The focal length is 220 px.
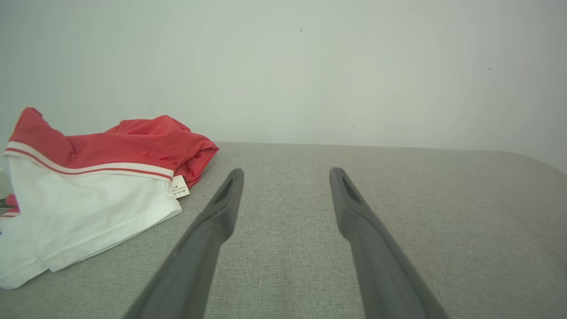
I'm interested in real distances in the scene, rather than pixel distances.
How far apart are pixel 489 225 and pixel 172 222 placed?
16.17 inches

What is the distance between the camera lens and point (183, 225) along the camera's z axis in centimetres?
25.6

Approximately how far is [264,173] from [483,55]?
722 millimetres

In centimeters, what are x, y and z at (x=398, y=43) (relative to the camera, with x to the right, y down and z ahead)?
(30.6, -33.8, 56.4)

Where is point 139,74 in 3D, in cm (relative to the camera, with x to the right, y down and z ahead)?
(-38.9, -25.8, 56.5)

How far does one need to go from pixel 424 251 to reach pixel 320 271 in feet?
0.41

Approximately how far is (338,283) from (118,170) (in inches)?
10.86

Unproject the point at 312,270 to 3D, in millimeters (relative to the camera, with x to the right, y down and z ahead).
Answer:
(28, 101, 216)

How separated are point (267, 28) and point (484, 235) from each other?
23.41 inches

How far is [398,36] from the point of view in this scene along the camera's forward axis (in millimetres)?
555

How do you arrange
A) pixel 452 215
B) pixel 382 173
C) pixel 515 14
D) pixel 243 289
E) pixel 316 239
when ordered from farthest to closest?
1. pixel 515 14
2. pixel 382 173
3. pixel 452 215
4. pixel 316 239
5. pixel 243 289

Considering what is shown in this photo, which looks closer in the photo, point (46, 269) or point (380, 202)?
point (46, 269)

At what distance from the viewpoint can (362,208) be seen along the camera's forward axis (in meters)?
0.08

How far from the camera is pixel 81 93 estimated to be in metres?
0.58

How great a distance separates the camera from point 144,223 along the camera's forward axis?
0.809ft

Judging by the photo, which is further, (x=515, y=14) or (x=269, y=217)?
(x=515, y=14)

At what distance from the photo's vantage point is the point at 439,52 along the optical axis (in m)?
0.58

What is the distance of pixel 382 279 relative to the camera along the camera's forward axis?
61 mm

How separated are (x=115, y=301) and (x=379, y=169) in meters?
0.40

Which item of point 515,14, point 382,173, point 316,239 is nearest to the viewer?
point 316,239

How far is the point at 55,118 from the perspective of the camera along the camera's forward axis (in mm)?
602

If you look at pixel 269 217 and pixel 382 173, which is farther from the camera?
pixel 382 173

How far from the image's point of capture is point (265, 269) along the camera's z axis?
21.5 centimetres
